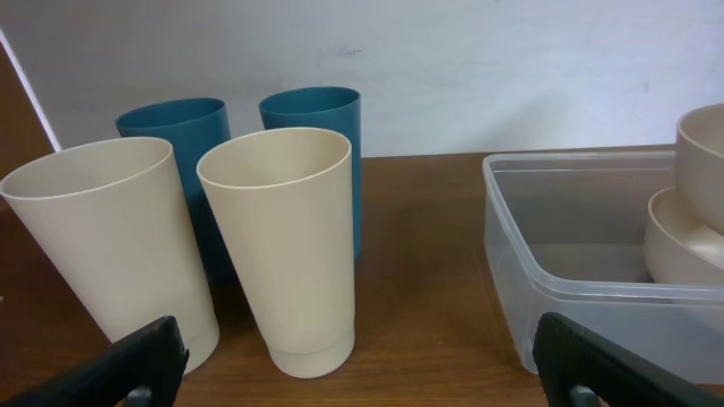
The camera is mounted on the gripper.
**Left or right of the claw is the blue cup @ (187, 122)?**
left

**How far past the fingertips, in the pointing direction, is the container @ (567, 202) (meters)?**
Roughly 0.260 meters.

**Which way is the bowl @ (699, 128) from the hand, and how far along each of the hand's axes (meters)?**
Head 0.241 meters right, 0.007 meters up and 0.187 meters forward.

**In the gripper frame, how far must I translate up or down so I'm aligned with the blue cup @ (187, 122) (meters)?**
0.005 meters up in the tool frame.

**Work out how far left or right the container @ (567, 202) is from the claw. Give it in meters.**
Approximately 0.205 meters right.

